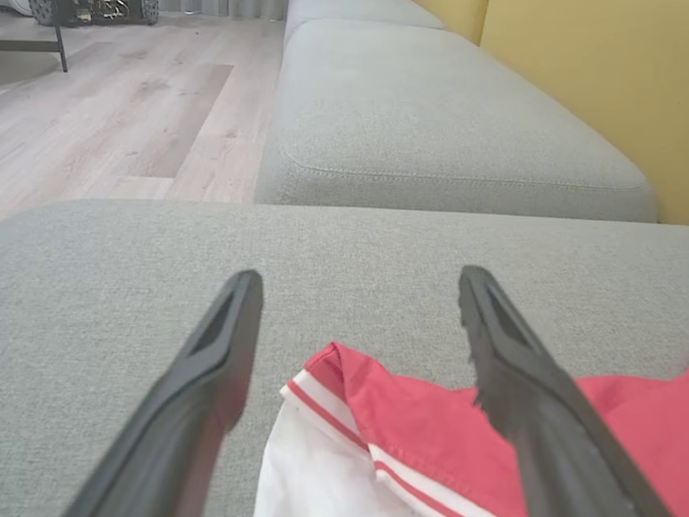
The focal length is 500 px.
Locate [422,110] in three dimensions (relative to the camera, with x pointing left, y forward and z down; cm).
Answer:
(-11.9, 75.0, -22.6)

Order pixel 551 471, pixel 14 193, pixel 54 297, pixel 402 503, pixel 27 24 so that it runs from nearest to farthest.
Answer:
1. pixel 551 471
2. pixel 402 503
3. pixel 54 297
4. pixel 14 193
5. pixel 27 24

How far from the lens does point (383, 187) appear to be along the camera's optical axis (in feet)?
2.088

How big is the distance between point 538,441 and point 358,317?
258 mm

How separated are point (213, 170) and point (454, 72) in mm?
697

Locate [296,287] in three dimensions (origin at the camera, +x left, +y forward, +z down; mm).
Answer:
(33, 350, 20)

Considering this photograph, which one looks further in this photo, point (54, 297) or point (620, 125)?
point (620, 125)

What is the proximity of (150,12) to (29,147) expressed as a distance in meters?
2.008

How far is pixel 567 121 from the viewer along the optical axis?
850mm

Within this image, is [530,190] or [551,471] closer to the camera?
[551,471]

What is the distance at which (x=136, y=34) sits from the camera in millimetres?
2746

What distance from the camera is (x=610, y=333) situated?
326 millimetres

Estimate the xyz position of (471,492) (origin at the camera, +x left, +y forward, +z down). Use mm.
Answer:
(-51, 201, 94)

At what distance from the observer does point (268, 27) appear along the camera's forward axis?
3.204 metres

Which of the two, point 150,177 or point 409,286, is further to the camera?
point 150,177

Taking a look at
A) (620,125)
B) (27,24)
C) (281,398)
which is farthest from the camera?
(27,24)

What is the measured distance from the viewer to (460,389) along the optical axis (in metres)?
0.255

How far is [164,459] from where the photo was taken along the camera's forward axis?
67mm

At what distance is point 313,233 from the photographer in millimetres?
421

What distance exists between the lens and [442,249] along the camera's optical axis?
0.407 meters

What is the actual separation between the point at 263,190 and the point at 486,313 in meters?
0.629

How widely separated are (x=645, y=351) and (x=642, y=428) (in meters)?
0.109

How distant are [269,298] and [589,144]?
64.2 cm
